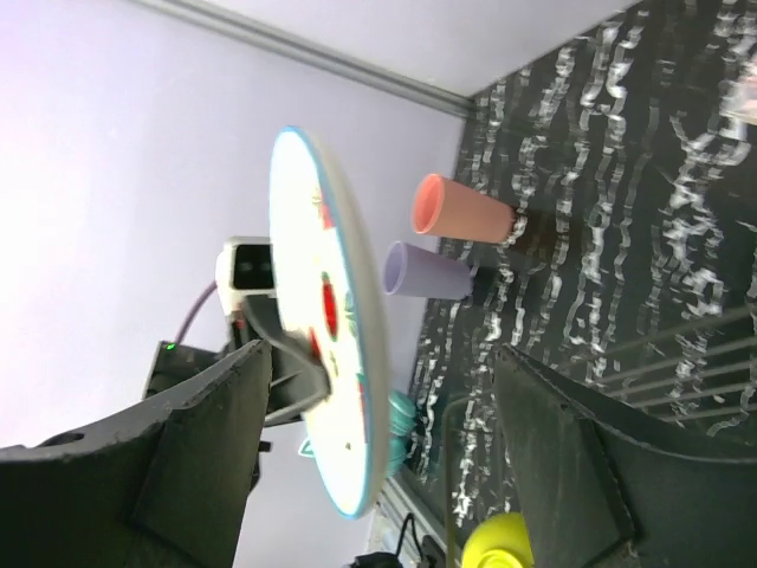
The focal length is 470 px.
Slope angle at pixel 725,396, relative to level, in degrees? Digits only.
1
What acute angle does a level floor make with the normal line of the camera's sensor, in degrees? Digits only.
20
